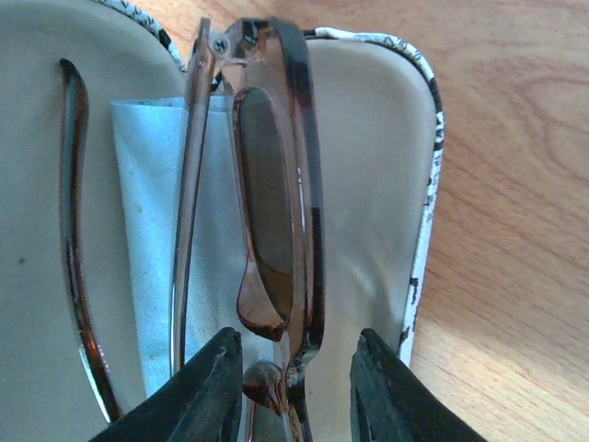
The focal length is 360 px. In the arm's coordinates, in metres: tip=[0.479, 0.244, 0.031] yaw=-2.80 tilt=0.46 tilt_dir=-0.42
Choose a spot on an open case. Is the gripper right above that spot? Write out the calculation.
Open case: pixel (377, 138)
Where the gripper would land: (317, 317)
Gap right in the picture ≈ 0.017 m
Gap up in the picture ≈ 0.052 m
Picture right, in the arm's axes = (cos(yaw), sin(yaw)) = (cos(-2.80), sin(-2.80)) = (-0.942, -0.335)
Picture up, in the arm's axes = (-sin(yaw), cos(yaw)) = (0.335, -0.942)
Move = gap right * picture right + gap up * picture up = 0.017 * (-0.942, -0.335) + 0.052 * (0.335, -0.942) = (0.001, -0.055) m
Goal = tip + move = (0.479, 0.244) + (0.001, -0.055) = (0.480, 0.189) m
Distance to move = sqrt(0.001^2 + (-0.055)^2) = 0.055 m
Lined up (within 0.02 m)? 0.055 >= 0.02, so no
